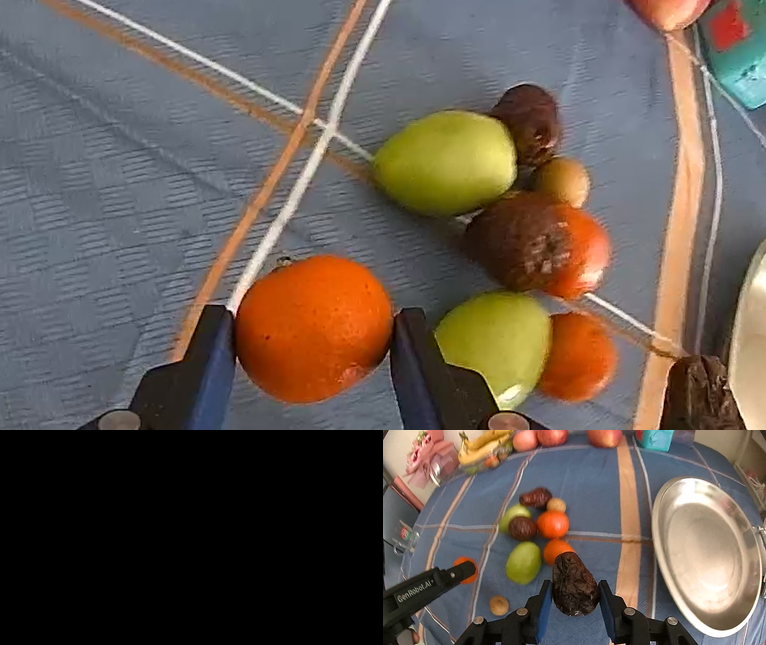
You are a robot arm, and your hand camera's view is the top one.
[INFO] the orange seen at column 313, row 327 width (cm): 3.4
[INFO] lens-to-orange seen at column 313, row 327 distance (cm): 10.6
